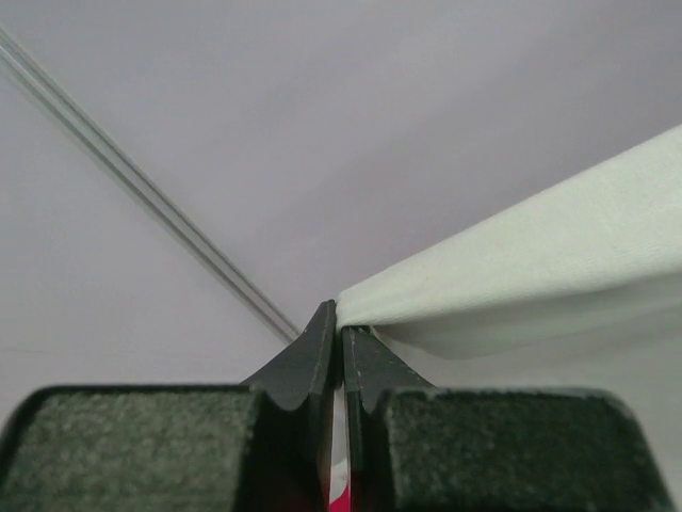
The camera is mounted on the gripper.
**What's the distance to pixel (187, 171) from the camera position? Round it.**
approx. 0.63m

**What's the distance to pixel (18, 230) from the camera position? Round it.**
approx. 0.57m

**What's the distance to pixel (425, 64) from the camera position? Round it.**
approx. 0.55m

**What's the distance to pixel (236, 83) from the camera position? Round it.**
approx. 0.56m

